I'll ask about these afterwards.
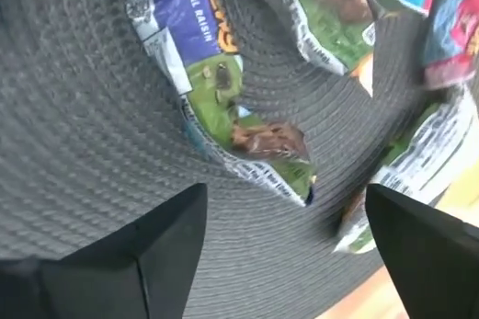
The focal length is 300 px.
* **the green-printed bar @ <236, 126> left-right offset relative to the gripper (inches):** 0.7 to the left
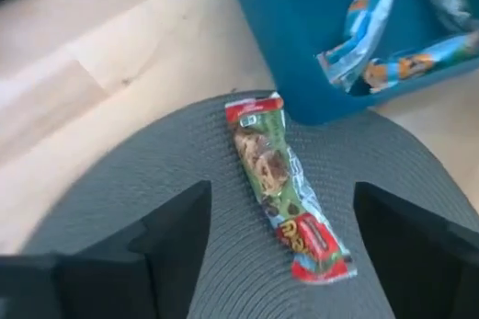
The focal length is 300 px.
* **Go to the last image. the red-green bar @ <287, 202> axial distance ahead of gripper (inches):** 2.7
